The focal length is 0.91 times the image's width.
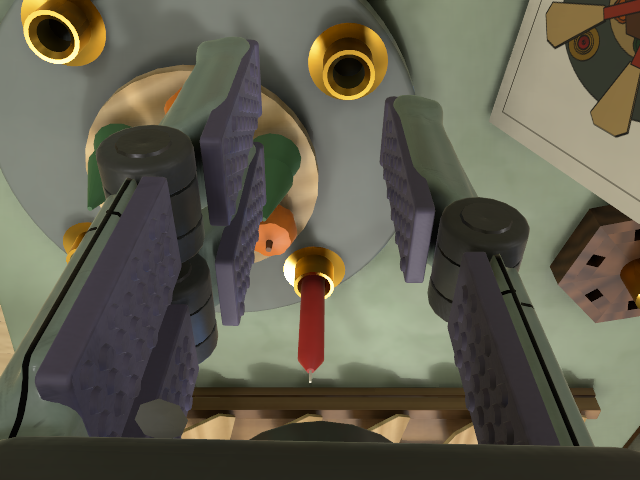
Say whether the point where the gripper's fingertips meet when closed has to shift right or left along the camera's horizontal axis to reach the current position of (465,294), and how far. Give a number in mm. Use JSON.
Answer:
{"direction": "right", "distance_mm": 22}

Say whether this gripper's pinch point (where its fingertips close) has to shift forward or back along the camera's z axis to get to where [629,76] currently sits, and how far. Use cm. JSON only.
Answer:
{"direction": "forward", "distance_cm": 11.0}

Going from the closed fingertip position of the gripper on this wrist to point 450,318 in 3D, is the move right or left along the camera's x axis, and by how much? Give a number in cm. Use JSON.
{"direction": "right", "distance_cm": 2.2}

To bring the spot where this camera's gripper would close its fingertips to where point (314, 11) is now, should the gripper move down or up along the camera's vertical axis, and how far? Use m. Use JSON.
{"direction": "up", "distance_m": 0.087}

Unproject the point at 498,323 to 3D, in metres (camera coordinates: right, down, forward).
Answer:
(0.025, 0.012, 0.081)

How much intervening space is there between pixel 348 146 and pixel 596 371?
0.942ft

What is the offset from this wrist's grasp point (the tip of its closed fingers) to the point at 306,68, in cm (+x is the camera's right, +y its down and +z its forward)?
(-0.7, -6.6, 15.1)

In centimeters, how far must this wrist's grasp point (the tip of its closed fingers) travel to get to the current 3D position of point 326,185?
19.3

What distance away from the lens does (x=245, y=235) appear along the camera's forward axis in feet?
0.397

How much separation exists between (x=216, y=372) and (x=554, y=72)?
1.055 ft

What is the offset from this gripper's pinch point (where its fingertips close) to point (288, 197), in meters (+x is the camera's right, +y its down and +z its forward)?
(-0.017, -0.006, 0.178)

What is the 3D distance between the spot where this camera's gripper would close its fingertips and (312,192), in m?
0.176

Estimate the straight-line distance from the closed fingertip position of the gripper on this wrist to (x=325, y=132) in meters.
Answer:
0.177

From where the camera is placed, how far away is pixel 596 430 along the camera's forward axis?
49.9 cm

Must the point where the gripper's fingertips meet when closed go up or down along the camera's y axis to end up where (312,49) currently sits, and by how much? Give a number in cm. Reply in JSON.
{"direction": "up", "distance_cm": 7.3}

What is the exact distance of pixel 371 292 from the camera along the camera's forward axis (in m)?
0.402

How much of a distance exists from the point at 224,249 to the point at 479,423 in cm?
5.7

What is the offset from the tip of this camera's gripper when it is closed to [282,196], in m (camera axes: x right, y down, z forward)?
(-0.017, -0.003, 0.130)

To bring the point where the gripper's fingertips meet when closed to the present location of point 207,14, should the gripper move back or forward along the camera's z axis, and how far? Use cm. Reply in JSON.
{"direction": "forward", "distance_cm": 13.6}

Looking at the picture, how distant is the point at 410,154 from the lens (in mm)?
118
